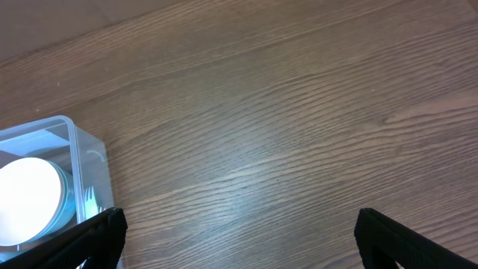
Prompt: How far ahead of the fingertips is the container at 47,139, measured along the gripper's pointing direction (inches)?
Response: 10.3 inches.

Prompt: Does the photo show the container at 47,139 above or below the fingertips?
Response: Above.

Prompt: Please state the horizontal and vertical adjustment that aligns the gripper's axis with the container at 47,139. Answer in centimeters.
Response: 29.6 centimeters left; 9.2 centimeters down.

